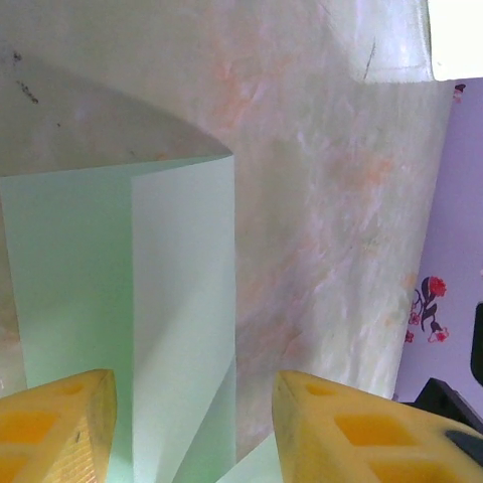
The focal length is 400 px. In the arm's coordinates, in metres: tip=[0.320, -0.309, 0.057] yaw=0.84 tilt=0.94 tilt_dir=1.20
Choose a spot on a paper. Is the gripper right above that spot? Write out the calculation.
Paper: at (121, 251)
Spot straight below the gripper: (88, 319)
Offset right in the image ≈ 0.012 m
Offset up in the image ≈ 0.019 m
Image right, in the arm's axes = (cos(yaw), sin(yaw)) = (cos(0.84), sin(0.84)) = (0.667, 0.745)
Image up, in the arm's axes = (-sin(yaw), cos(yaw)) = (-0.745, 0.667)
Move = offset right × image right + offset up × image up = 0.012 × (0.667, 0.745) + 0.019 × (-0.745, 0.667) = (-0.006, 0.022) m
Goal = tip + move = (0.320, -0.309) + (-0.006, 0.022) = (0.314, -0.287) m
Distance to move = √((-0.006)² + 0.022²) = 0.023 m
Lined up (within 0.02 m)? 0.023 ≥ 0.02, so no
